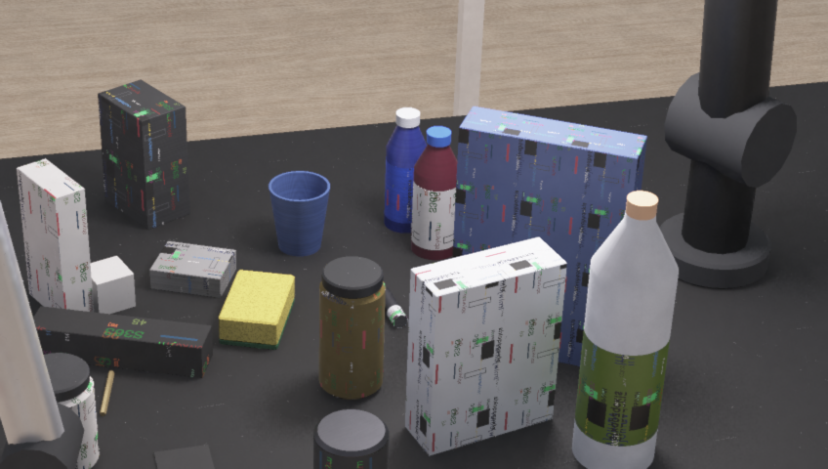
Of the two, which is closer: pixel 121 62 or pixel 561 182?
pixel 561 182

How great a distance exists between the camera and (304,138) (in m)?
2.393

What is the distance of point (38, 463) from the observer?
1.510 m

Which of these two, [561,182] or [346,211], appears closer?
[561,182]

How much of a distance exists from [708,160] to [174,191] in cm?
67.8

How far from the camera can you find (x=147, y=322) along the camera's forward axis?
1910 mm

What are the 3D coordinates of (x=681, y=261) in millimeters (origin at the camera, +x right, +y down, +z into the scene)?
(331, 33, 2084)

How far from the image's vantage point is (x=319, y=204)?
6.835 feet

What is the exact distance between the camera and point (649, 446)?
176.6 cm

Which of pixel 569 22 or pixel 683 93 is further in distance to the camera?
pixel 569 22

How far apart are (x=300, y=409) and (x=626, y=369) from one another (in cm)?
37.6

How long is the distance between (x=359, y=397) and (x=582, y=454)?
0.257m

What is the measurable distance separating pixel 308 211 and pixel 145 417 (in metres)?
0.375

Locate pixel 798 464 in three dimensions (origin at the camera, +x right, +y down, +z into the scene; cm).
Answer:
(41.0, 24.5, 179.4)

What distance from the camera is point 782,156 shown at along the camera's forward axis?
6.704 feet

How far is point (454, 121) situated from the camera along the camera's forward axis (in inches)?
96.53

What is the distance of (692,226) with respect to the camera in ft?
6.864
